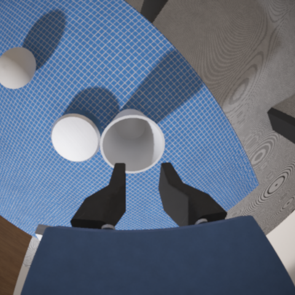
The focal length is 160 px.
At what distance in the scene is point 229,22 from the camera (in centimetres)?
86.1

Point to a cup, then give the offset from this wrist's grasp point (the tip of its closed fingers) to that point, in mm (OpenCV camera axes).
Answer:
[132,141], offset (-23, -30, 168)

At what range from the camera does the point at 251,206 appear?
1.945 m

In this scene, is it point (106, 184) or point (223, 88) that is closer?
point (106, 184)

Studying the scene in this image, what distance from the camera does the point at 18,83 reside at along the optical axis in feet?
0.534

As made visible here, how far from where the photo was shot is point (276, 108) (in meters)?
1.254

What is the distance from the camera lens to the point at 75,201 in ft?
1.105

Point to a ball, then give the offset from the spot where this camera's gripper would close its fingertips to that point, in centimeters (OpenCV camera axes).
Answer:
(16, 68), offset (-16.9, -12.8, 3.7)

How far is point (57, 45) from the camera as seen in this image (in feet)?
0.623

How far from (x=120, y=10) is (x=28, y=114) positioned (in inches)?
9.33

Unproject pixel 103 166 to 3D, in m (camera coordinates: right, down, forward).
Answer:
(-0.085, 0.038, 0.303)

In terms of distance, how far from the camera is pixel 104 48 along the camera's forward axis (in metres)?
0.208

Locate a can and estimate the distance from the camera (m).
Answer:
(77,135), 0.230 m

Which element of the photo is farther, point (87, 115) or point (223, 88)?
point (223, 88)

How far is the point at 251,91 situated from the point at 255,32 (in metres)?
0.540

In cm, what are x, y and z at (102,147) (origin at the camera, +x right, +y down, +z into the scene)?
(-5.6, 0.0, 19.6)

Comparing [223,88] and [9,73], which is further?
[223,88]

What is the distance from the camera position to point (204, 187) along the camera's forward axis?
1.209 feet

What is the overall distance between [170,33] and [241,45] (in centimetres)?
59.8

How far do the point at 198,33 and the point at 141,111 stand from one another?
104.0cm
